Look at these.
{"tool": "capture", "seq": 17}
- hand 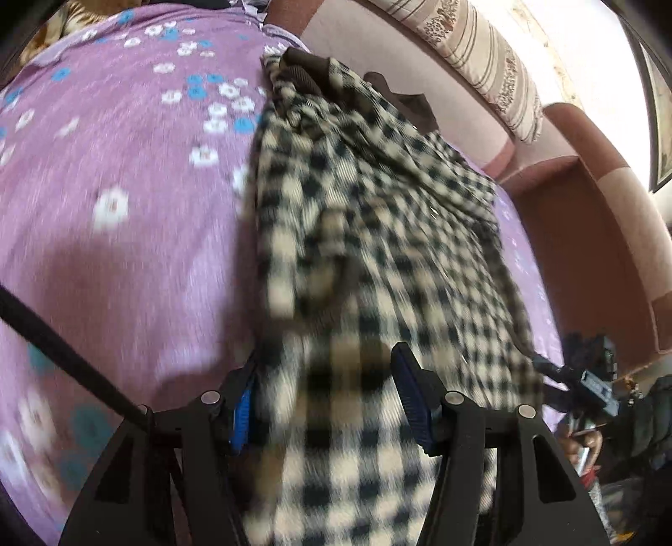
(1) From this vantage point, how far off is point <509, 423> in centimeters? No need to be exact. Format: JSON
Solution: {"result_cm": 6}
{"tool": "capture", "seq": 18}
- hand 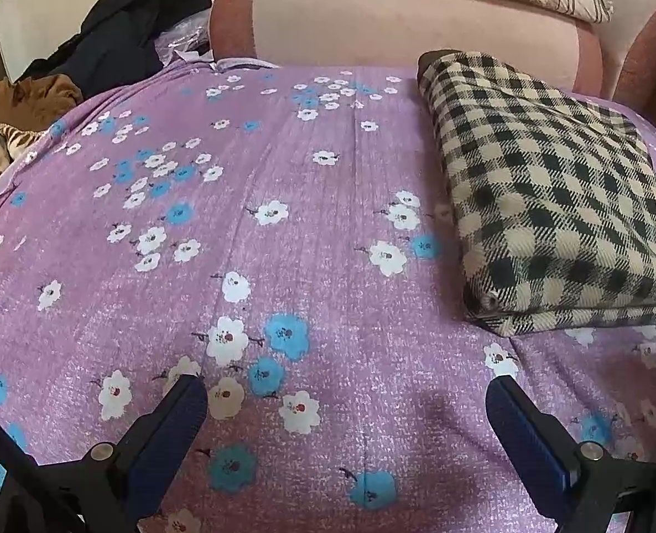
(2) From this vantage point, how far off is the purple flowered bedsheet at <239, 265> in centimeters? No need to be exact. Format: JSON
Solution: {"result_cm": 20}
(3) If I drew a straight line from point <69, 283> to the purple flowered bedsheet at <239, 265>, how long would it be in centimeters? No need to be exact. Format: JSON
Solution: {"result_cm": 14}
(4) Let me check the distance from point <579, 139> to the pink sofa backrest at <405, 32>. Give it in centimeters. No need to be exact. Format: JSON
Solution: {"result_cm": 42}
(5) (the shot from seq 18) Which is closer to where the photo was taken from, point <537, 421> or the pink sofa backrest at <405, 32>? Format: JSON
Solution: {"result": "point <537, 421>"}
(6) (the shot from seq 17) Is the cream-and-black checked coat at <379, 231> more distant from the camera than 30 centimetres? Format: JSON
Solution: {"result": false}
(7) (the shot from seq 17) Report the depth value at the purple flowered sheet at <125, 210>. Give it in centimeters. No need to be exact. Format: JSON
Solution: {"result_cm": 10}
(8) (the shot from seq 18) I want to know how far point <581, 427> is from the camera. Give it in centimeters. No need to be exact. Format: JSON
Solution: {"result_cm": 12}
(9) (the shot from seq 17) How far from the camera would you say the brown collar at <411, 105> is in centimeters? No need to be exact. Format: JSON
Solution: {"result_cm": 39}
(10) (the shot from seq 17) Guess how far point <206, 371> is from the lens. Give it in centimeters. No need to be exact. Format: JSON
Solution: {"result_cm": 10}
